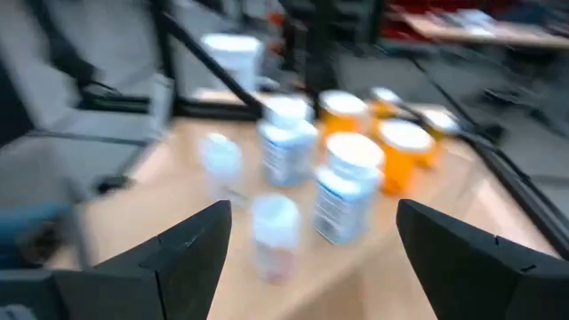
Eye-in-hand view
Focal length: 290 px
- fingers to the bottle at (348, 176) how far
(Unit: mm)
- Approximately 108 millimeters.
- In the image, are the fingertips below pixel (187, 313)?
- No.
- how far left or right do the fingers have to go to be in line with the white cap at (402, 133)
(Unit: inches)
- 4.0 inches right, roughly.
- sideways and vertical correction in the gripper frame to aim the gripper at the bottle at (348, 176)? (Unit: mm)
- Move 36 millimeters right and 29 millimeters down.
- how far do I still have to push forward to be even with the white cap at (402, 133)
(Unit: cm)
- Still 16.9 centimeters.
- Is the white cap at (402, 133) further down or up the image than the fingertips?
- In the image, the white cap at (402, 133) appears further up.
